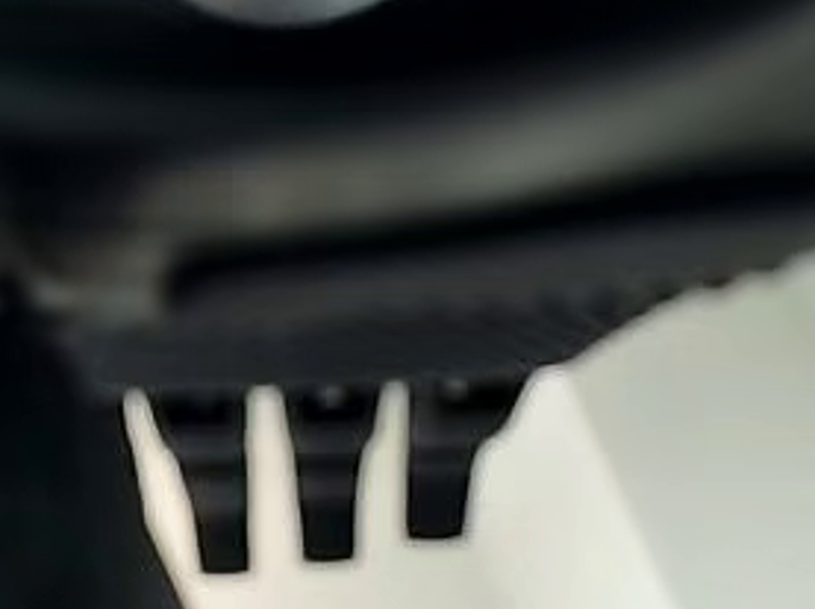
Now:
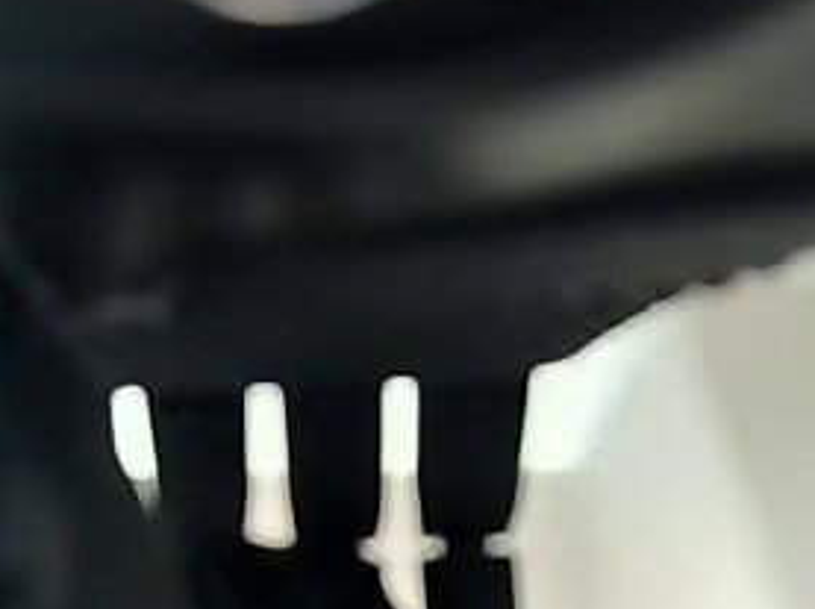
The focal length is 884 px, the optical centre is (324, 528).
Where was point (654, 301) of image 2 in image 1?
on the gripper
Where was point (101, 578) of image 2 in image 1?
on the gripper
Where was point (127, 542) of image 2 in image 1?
on the gripper
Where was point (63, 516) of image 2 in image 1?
on the gripper
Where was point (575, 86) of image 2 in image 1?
on the gripper
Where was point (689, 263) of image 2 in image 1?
on the gripper
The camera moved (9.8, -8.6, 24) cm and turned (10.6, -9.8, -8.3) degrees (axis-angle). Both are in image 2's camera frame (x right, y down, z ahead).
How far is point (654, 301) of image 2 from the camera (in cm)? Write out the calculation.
Match in image 1: it moves with the camera, so can't triangulate
Depth by eye ~ 7.2 cm
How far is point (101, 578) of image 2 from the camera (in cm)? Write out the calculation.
Match in image 1: it moves with the camera, so can't triangulate
Depth by eye ~ 6.1 cm
